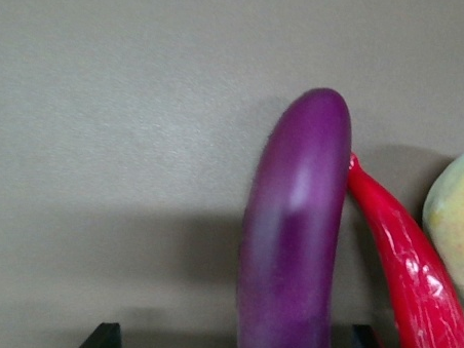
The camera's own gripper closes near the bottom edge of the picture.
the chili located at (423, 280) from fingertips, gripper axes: 2.9 inches right / 0.9 inches up / 0.2 inches back
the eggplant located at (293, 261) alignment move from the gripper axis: 0.9 inches right / 1.4 inches up
